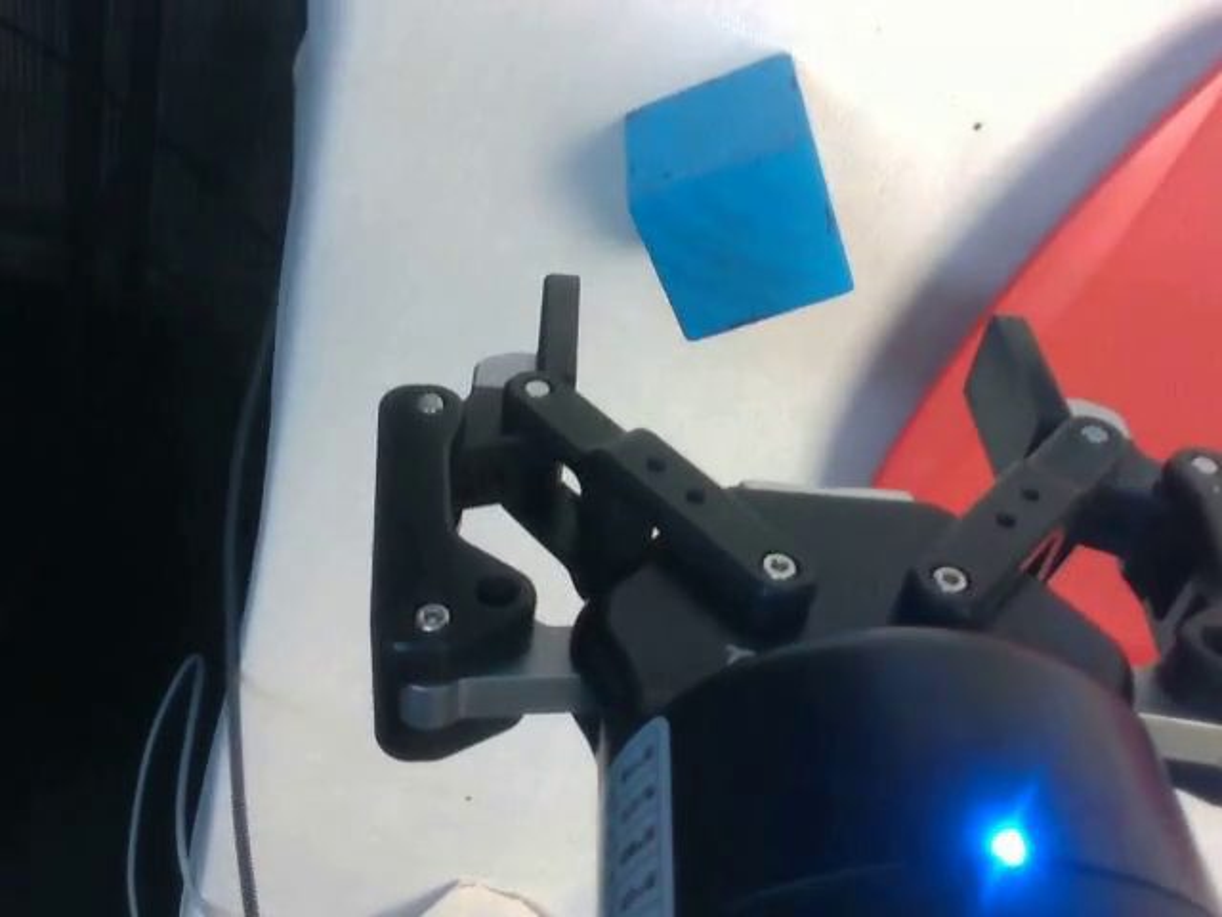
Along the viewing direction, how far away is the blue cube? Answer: About 11.8 in.
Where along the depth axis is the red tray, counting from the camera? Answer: About 14.8 in.
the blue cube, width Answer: About 2.0 in.
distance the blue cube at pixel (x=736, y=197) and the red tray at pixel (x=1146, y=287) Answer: About 6.3 in.
